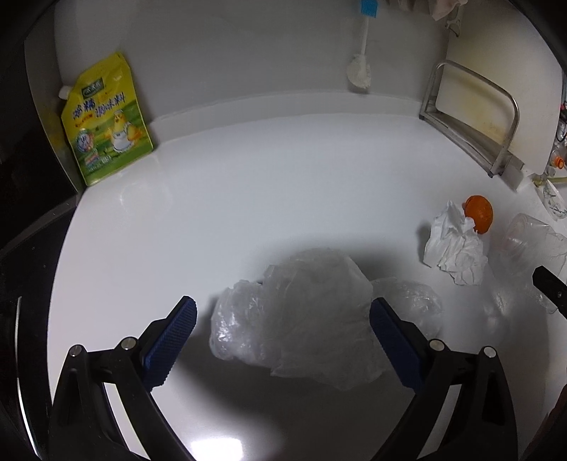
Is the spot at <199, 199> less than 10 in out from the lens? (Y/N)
Y
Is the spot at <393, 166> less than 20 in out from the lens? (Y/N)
Y
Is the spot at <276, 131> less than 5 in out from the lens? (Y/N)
N
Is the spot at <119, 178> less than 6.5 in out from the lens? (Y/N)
N
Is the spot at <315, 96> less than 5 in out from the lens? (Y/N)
N
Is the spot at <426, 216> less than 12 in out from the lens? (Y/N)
Y
